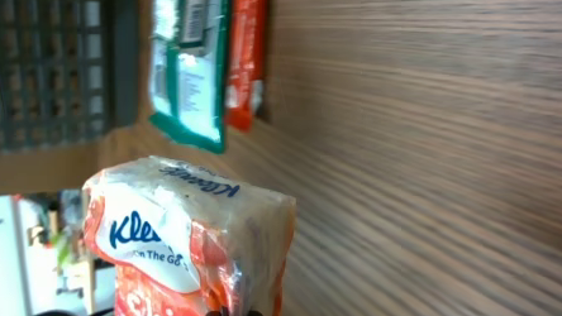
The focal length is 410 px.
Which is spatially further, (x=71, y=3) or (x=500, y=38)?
(x=71, y=3)

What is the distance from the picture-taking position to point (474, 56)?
0.478 feet

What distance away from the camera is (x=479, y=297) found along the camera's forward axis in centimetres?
14.8

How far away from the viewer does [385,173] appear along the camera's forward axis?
0.181 m

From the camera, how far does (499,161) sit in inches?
5.53

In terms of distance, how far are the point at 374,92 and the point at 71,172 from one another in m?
0.788

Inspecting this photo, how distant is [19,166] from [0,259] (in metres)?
1.931

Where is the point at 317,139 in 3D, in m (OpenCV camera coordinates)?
(0.018, -0.009, 0.218)

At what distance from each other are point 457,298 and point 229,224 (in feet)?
0.354

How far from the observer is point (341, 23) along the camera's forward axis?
0.646 feet

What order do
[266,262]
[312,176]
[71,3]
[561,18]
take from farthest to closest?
[71,3] > [312,176] > [561,18] > [266,262]

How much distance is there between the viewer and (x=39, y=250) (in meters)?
2.151

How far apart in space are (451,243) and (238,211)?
9.8 cm

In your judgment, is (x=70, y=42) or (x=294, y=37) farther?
(x=70, y=42)

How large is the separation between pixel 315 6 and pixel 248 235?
154 millimetres

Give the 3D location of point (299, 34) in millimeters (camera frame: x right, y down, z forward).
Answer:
(9, -65, 224)

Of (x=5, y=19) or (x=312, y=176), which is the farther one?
(x=5, y=19)

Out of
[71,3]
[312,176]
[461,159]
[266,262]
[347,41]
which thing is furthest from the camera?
[71,3]

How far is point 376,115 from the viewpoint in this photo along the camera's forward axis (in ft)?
0.599

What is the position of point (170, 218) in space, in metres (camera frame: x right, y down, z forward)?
(-0.026, 0.014, 0.094)

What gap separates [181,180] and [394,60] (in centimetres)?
10.7

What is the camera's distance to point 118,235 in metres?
0.103

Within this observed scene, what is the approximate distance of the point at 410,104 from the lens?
16.8cm
